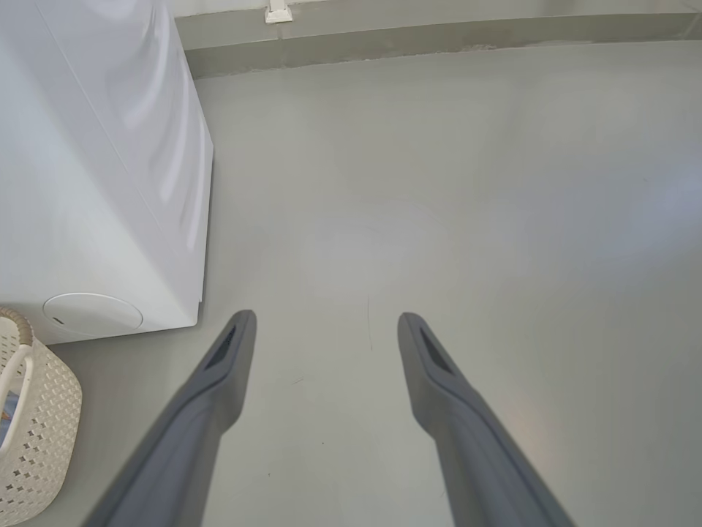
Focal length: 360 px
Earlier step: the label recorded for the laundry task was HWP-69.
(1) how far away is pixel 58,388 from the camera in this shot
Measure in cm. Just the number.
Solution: 35
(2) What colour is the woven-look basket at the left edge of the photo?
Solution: The basket is cream.
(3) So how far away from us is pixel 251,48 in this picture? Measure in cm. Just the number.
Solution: 81
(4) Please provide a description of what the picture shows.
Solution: The picture shows two gripper fingers above a smooth, plain floor, with a large boxy appliance and a perforated basket on the left and a skirting along the far edge.
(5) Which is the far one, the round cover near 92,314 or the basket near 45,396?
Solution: round cover
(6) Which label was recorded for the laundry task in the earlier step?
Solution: The recorded label was HWP-69.
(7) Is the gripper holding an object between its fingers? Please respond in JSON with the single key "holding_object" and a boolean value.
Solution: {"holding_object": false}
